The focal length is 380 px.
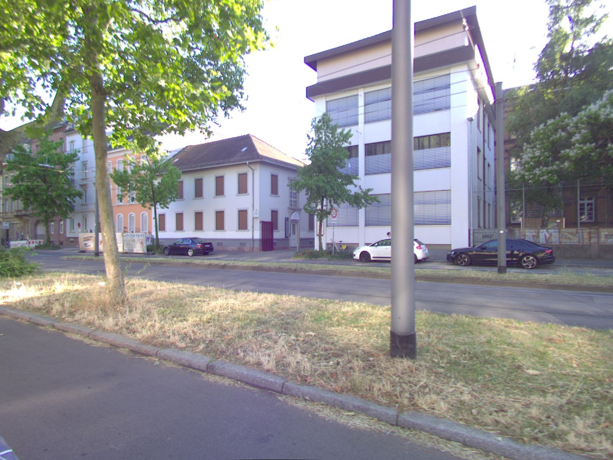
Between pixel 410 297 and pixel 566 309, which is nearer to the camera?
pixel 566 309

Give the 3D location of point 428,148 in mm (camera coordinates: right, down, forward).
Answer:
(8218, -5386, 26567)

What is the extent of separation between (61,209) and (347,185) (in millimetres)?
36762

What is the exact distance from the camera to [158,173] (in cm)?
3344

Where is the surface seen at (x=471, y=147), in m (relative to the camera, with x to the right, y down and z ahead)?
(10.34, -5.05, 25.07)

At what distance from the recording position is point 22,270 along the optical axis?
11.4 metres

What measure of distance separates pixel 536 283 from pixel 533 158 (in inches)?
529

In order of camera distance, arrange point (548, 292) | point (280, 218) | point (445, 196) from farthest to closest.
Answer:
point (280, 218) → point (445, 196) → point (548, 292)

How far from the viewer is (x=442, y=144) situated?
26.2 m

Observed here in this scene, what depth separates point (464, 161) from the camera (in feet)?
82.9

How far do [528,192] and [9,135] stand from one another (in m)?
26.8

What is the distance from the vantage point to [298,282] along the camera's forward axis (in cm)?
1277

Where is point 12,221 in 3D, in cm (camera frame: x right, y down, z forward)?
(-4748, -130, 5818)

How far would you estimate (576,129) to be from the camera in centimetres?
2059

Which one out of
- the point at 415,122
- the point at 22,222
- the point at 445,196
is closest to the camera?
the point at 415,122

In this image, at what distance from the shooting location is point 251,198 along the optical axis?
111 ft

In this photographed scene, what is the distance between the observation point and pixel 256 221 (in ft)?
110

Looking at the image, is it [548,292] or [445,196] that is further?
[445,196]

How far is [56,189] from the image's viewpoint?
138ft

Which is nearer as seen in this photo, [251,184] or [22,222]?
[251,184]

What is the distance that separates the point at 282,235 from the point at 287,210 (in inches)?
98.9

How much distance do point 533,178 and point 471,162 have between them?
150 inches

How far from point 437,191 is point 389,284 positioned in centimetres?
1566
